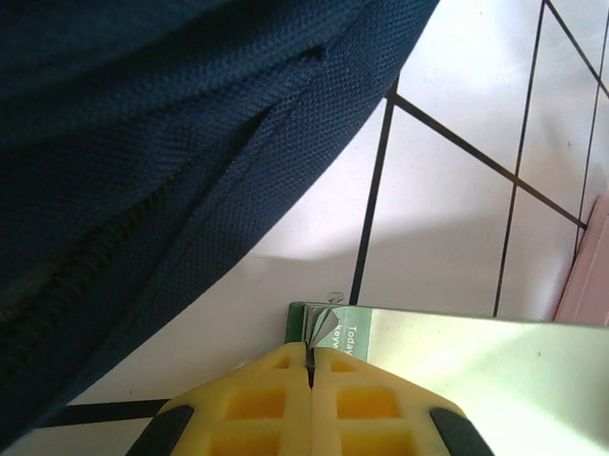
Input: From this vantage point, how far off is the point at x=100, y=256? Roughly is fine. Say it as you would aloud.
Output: seven centimetres
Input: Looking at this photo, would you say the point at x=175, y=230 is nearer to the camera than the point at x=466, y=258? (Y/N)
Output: Y
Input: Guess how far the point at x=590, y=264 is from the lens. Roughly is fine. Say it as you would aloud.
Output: twenty-four centimetres
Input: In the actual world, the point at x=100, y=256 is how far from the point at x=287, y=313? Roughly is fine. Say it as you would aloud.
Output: five centimetres
